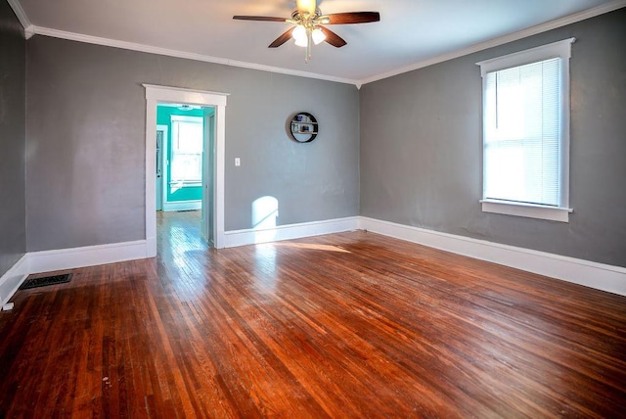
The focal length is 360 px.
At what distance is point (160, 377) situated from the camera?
210cm

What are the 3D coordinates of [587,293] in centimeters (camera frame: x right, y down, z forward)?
(266, 81, 347)

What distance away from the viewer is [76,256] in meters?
4.30

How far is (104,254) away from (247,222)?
6.49 ft

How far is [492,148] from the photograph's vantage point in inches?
178

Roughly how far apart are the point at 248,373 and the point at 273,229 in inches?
147

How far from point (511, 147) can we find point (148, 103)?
456 centimetres

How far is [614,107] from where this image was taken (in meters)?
3.45

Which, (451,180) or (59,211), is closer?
(59,211)

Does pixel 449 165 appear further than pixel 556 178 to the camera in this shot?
Yes

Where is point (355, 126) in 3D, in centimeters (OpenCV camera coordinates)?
(79, -154, 666)

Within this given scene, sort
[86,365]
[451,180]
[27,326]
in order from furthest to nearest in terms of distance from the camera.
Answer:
1. [451,180]
2. [27,326]
3. [86,365]

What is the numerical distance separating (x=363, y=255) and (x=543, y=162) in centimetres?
241

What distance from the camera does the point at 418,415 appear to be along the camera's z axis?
1779 mm

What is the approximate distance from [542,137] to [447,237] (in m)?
1.81

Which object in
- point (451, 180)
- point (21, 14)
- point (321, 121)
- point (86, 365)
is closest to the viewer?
point (86, 365)

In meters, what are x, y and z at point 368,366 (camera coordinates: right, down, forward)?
(0.34, 0.98, 2.23)

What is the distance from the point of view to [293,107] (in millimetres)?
5902

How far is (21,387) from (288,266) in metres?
2.76

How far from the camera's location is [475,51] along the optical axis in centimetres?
463

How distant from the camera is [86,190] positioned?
432 centimetres

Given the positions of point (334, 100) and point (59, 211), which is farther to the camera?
point (334, 100)

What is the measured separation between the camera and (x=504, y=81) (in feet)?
14.2
